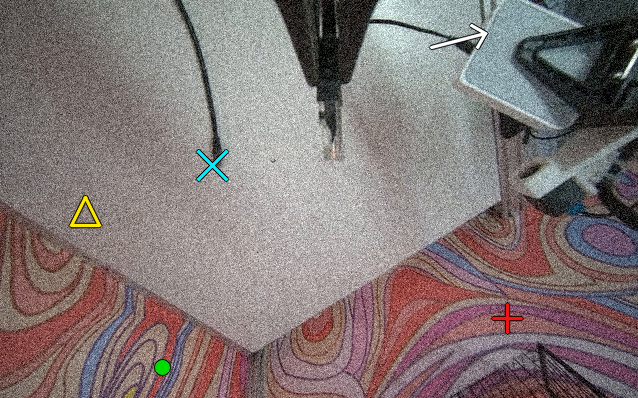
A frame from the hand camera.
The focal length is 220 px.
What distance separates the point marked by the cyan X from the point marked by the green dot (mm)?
As the crow flies, the point marked by the cyan X to the point marked by the green dot is 378 millimetres.

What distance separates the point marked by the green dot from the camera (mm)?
From the lens, the point marked by the green dot is about 417 millimetres away.

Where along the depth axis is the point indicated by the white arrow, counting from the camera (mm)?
The camera depth at the point indicated by the white arrow is 192 millimetres.

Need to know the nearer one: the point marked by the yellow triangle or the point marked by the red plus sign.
For the point marked by the yellow triangle versus the point marked by the red plus sign, closer to the camera is the point marked by the yellow triangle.

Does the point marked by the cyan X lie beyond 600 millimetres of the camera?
No

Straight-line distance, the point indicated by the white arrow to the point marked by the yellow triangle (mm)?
Taking depth into account, the point indicated by the white arrow and the point marked by the yellow triangle are 541 millimetres apart.

